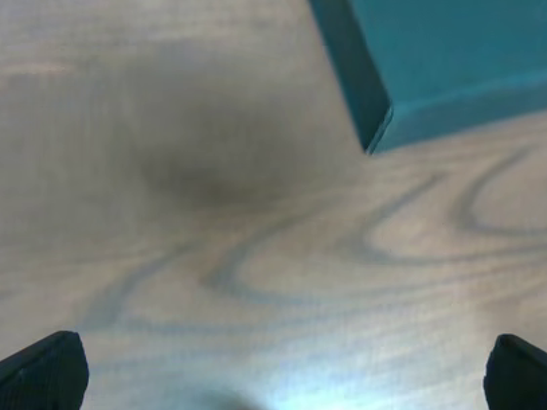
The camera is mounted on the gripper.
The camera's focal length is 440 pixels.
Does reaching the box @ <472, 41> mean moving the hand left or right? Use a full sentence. Relative to the end effector, the box @ <472, 41> falls on the right.
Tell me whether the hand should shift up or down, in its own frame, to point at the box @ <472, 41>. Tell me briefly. Move up.
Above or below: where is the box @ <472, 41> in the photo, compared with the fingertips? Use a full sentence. The box @ <472, 41> appears above the fingertips in the photo.
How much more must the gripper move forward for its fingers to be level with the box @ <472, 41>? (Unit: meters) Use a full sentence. Depth-wise, along the approach, the box @ <472, 41> lies in front of the fingers by 0.262m.
